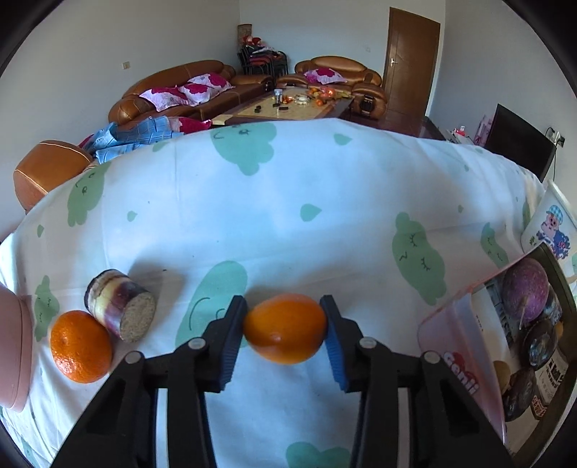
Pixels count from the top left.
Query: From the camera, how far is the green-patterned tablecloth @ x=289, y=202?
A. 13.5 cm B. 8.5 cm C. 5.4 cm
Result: A
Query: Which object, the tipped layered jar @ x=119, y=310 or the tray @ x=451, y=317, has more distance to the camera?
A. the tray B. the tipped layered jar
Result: A
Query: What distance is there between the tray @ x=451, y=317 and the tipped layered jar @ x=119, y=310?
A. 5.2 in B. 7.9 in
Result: B
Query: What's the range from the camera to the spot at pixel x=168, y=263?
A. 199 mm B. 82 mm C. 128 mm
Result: C
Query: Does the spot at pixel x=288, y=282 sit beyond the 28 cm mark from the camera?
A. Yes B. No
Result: B
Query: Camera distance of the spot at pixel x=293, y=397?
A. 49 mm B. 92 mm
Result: B
